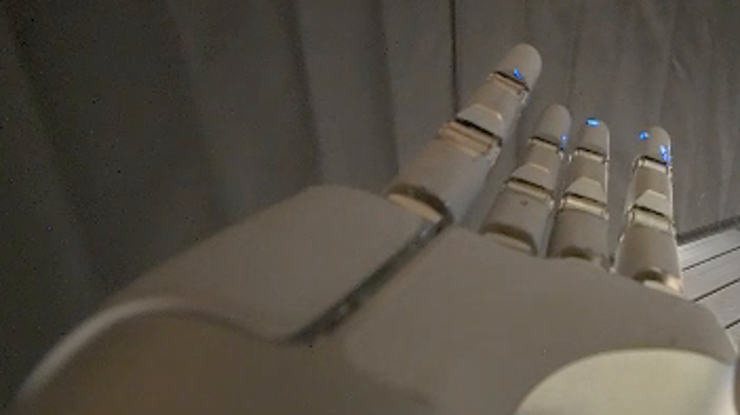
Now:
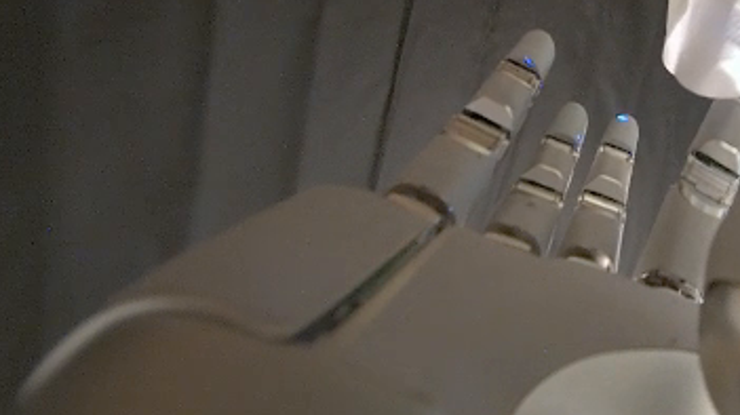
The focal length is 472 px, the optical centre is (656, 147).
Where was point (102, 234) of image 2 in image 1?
[263, 209]
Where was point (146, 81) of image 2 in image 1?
[259, 77]
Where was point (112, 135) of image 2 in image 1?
[248, 128]
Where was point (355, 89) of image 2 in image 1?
[423, 50]
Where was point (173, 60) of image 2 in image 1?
[274, 54]
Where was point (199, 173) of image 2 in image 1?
[319, 148]
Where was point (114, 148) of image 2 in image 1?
[252, 138]
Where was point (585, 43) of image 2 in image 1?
out of view
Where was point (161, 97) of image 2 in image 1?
[274, 89]
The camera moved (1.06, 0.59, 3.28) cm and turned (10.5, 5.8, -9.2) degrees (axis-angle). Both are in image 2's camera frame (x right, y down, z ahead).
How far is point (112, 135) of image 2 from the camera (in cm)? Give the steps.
Same point in image 1: (248, 128)
Lens distortion: small
With the camera's turn undone = (248, 128) rotated by (-10.5, -5.8, 9.2) degrees = (160, 141)
Shift in x = 160 − 112 = 48 px
Pixels from centre = 160 − 656 = -496 px
Depth = (focal length × move right − pixels from centre × move ahead) / shift = (472 × 1.06 − (-496) × 3.28) / 48 = (500.32 − (-1626.88)) / 48 = 2127.2 / 48 = 44.3 cm
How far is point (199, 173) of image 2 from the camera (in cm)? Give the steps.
Same point in image 1: (319, 148)
Lens distortion: small
With the camera's turn undone = (319, 148) rotated by (-10.5, -5.8, 9.2) degrees = (236, 175)
Shift in x = 236 − 199 = 37 px
Pixels from centre = 236 − 656 = -420 px
Depth = (focal length × move right − pixels from centre × move ahead) / shift = (472 × 1.06 − (-420) × 3.28) / 37 = (500.32 − (-1377.6)) / 37 = 1877.92 / 37 = 50.8 cm
